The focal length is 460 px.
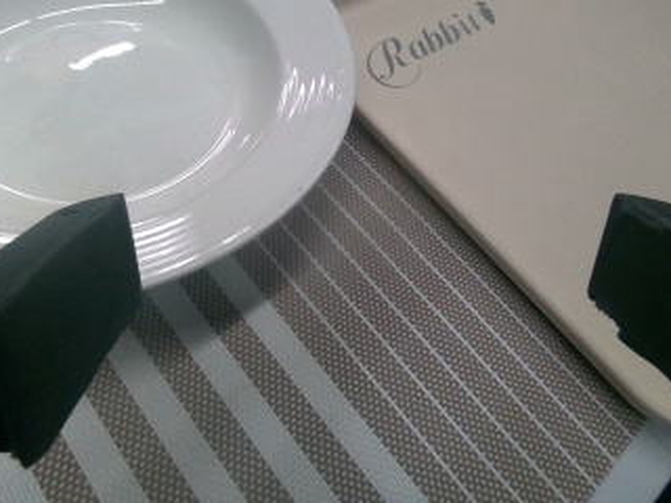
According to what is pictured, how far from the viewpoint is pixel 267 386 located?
0.157 m

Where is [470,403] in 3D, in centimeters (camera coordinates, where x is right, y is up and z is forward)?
(4.9, -5.5, 16.5)

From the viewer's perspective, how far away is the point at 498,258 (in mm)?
191

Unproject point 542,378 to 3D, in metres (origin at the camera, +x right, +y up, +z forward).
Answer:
(0.079, -0.049, 0.174)

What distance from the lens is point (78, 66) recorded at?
0.205 m

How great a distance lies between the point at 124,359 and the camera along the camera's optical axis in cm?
15.5

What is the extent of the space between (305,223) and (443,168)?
71 mm

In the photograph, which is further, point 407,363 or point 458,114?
point 458,114

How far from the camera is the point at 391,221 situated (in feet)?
0.645

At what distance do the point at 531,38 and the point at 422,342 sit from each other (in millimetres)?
199

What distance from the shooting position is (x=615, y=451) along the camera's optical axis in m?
0.165

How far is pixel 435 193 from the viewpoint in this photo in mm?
203

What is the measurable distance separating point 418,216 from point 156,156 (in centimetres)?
11.4

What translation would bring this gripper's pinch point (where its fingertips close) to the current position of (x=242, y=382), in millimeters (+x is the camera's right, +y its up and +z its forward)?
(-37, -50, 49)

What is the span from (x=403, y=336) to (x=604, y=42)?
229 millimetres

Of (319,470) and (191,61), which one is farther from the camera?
(191,61)

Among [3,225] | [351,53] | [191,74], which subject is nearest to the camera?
[3,225]

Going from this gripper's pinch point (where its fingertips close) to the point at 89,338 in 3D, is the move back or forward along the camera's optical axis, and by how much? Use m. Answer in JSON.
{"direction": "back", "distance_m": 0.036}

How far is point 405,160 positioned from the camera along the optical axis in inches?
8.20

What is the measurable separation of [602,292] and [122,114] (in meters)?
0.194

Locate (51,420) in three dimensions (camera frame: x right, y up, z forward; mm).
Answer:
(-41, -24, 64)

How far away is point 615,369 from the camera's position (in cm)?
17.1

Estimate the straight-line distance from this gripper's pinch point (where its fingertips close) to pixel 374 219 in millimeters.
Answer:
89

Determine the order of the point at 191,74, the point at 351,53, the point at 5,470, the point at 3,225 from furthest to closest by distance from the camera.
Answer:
the point at 191,74 → the point at 351,53 → the point at 3,225 → the point at 5,470

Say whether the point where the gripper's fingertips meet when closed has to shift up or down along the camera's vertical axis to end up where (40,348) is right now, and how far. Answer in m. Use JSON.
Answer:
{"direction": "down", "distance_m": 0.018}

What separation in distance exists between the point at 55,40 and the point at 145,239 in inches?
5.27
